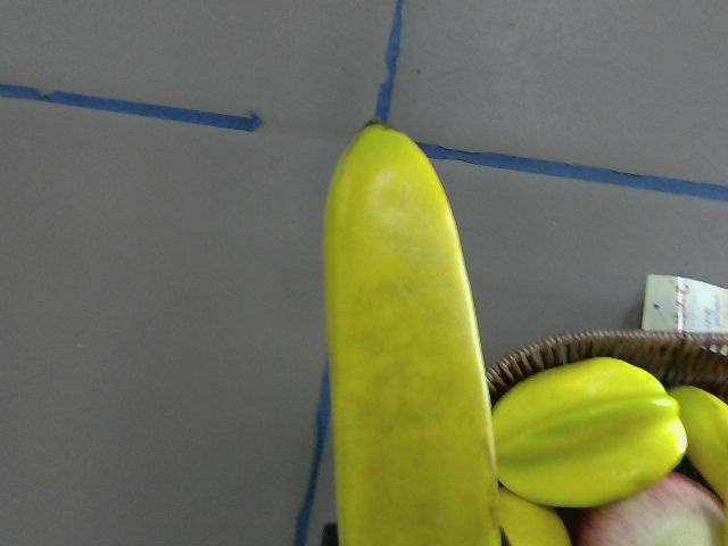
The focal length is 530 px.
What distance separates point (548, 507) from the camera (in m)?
0.272

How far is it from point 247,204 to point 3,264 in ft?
0.631

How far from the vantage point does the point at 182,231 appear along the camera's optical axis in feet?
1.252

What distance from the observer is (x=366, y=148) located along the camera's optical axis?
5.33 inches

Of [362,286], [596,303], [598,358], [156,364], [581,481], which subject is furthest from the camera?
[156,364]

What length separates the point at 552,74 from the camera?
367 mm

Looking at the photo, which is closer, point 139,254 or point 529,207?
point 529,207

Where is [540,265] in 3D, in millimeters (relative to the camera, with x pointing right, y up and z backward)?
(117, 4, -350)

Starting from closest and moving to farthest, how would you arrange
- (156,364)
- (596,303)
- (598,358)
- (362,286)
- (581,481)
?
(362,286) → (581,481) → (598,358) → (596,303) → (156,364)

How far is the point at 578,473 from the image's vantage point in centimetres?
26.3

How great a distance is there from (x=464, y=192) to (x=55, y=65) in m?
0.335

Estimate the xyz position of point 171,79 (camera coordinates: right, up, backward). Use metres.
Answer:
(-0.148, 0.146, -0.400)

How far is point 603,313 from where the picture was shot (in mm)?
342

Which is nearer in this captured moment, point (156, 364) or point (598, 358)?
point (598, 358)

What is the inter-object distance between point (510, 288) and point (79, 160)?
1.088 feet

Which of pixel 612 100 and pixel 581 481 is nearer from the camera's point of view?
pixel 581 481

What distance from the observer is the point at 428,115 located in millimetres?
373

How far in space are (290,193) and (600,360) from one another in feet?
0.747

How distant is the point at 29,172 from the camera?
40.2cm

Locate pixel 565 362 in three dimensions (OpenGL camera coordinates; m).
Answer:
(0.116, -0.053, -0.303)

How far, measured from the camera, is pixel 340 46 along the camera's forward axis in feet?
1.272

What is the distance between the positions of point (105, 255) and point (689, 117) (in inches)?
16.56
